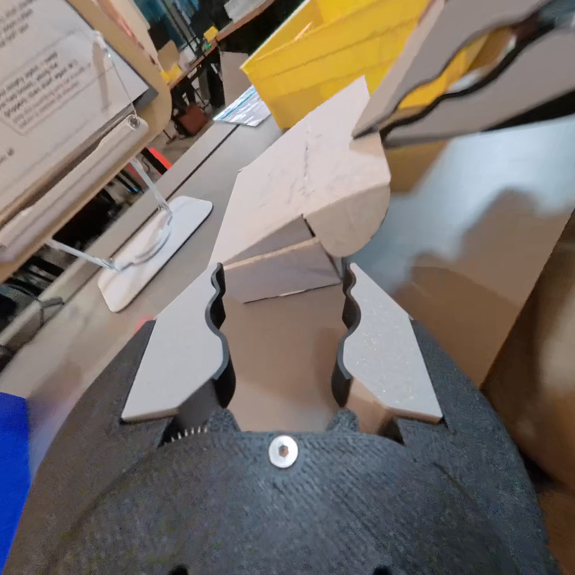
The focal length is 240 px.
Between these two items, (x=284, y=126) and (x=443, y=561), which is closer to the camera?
(x=443, y=561)

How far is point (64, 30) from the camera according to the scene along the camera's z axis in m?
0.250

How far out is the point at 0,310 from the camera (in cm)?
170.4

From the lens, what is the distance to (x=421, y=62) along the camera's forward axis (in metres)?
0.118

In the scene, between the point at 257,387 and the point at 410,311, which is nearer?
the point at 410,311

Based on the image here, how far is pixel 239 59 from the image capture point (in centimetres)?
213.1

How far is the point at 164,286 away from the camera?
13.06 inches

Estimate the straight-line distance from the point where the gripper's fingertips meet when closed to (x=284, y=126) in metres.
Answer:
0.375

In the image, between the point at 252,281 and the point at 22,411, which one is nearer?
the point at 252,281

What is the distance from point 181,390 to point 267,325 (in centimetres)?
14.8

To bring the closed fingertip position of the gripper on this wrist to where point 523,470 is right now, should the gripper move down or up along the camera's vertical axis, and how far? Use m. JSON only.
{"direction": "down", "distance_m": 0.053}

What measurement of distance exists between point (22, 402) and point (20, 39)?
0.419m

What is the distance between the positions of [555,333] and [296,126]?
274 millimetres

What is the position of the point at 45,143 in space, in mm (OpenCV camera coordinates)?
(-249, -148, 248)

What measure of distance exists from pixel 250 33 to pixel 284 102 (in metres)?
2.371

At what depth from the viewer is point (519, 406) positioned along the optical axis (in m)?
0.183

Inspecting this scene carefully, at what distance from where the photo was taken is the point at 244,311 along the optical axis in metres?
0.236

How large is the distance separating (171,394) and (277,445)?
0.106 feet

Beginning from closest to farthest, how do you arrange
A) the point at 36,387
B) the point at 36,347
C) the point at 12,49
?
1. the point at 12,49
2. the point at 36,387
3. the point at 36,347

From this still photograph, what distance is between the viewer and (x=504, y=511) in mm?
45

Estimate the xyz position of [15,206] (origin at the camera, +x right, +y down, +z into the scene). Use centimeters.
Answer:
(-27.2, -8.1, 24.2)

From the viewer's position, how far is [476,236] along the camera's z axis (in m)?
0.170

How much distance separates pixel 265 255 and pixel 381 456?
0.144m

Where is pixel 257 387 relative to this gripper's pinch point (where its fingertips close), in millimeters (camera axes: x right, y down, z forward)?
(-23, 91, 33)

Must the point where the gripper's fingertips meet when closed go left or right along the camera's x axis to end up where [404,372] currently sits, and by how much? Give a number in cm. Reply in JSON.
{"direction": "right", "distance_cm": 3.5}

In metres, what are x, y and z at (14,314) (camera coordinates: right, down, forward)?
(-2.115, 0.210, 1.871)

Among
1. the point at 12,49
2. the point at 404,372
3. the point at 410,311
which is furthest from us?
the point at 12,49
